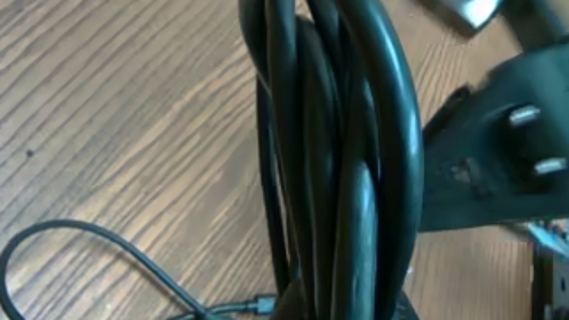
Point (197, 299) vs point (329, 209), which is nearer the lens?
point (329, 209)
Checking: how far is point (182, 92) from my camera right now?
about 16.3 in
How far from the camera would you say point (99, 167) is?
about 13.8 in
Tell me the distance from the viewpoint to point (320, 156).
about 3.2 in
